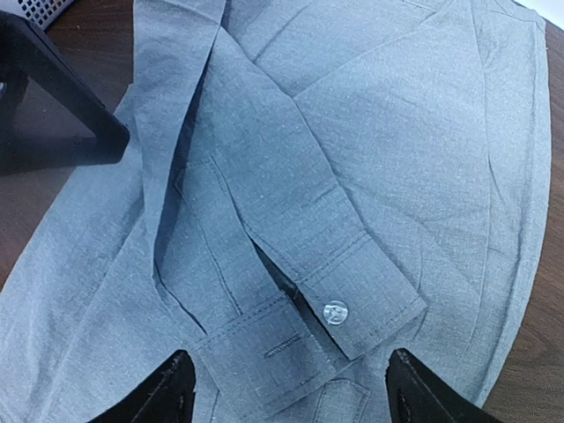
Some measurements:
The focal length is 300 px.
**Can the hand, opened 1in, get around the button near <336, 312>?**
Yes

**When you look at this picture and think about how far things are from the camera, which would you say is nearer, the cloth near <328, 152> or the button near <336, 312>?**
The button, it seems.

